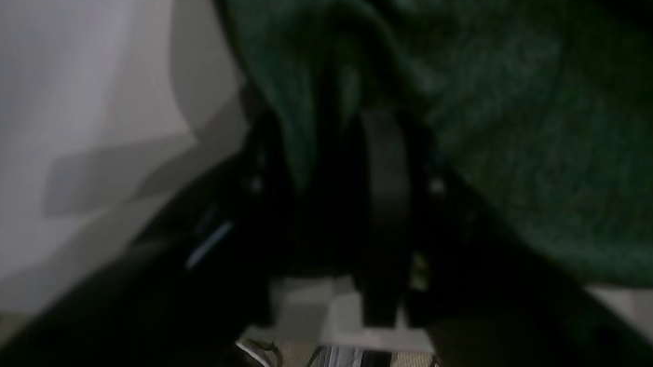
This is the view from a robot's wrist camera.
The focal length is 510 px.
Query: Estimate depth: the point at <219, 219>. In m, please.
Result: 0.078 m.
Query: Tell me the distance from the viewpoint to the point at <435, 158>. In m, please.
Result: 0.087 m.
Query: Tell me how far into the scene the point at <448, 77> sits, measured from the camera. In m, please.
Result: 0.119 m.
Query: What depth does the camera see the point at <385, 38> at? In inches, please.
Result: 4.3 in.
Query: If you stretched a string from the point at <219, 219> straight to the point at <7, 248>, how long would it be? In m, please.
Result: 0.053 m.
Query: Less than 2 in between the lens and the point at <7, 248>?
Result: No.
